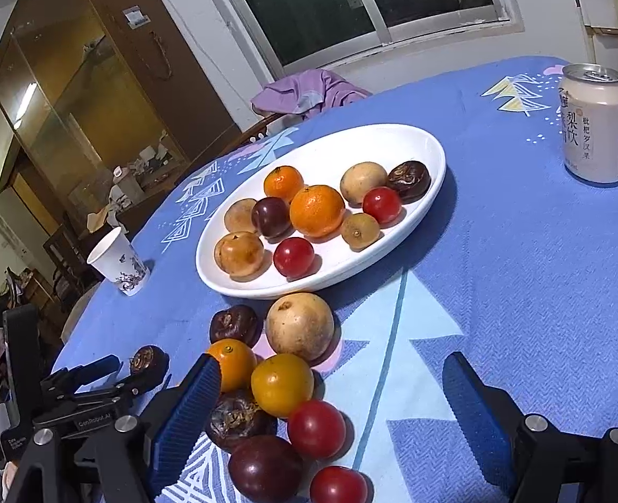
**For my depth test, please say which of the red tomato at (317, 429) and the paper cup at (119, 263) is the farther object.**
paper cup

**For my depth test, please say which of the white oval plate at (221, 275) and pixel (81, 105) is the farther object.**
pixel (81, 105)

**I need to know if pixel (375, 31) is closer than 200 cm to the camera. (yes/no)**
Yes.

**Guess how far the drink can at (594, 123) is from the lens. Report lengths in cm. Round it. Leave out the unit.**
15

**Pixel (551, 407) is how far from the camera in cm? Round it. Leave out the unit.**
11

**Of pixel (278, 195) and pixel (225, 11), which has the smaller depth?**
pixel (278, 195)

**Is it pixel (270, 3) or pixel (327, 363) that's farther from the camera?**
pixel (270, 3)

